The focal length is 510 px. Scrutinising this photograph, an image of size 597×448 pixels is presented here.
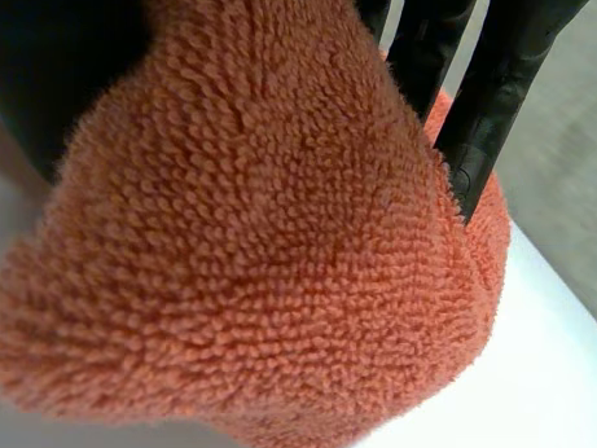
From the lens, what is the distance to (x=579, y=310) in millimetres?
541

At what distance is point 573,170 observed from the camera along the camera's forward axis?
58.6 cm

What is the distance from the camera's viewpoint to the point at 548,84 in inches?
23.70

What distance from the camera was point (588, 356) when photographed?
423 millimetres

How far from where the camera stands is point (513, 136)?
62.4 centimetres

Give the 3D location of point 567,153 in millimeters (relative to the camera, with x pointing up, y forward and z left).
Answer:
(81, 589, -308)

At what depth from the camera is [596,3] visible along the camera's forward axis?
575mm

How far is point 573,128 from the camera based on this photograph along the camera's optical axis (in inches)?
23.11

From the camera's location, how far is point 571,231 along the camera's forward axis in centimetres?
58.5

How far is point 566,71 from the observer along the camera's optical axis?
23.30 inches

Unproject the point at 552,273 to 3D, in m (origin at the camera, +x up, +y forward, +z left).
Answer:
(-0.055, 0.566, -0.279)
